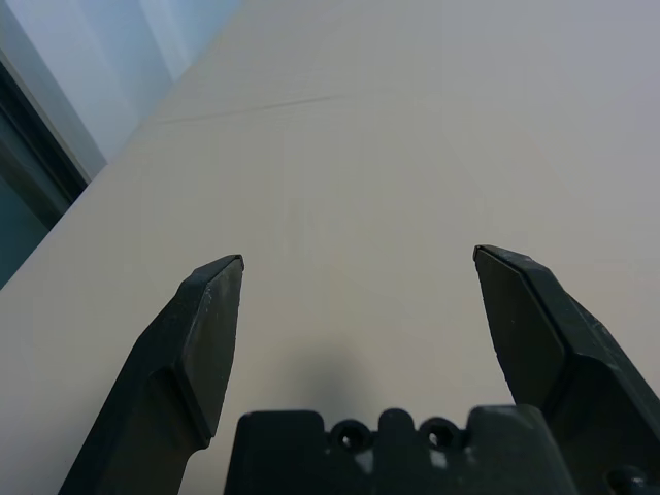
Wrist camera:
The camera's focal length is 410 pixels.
**Question:** Check if the spot at pixel (160, 376) is closer to camera than the spot at pixel (551, 467).
**Answer:** nope

**Question:** I want to know how far the spot at pixel (398, 418) is from the spot at pixel (155, 350). [millimetres]
**Answer:** 48 mm

**Question:** Estimate depth: the spot at pixel (587, 469). [millimetres]
**Answer:** 73 mm

**Question:** What's the distance to the spot at pixel (155, 350) from the camera position (millimetres)?
**Answer:** 79 mm

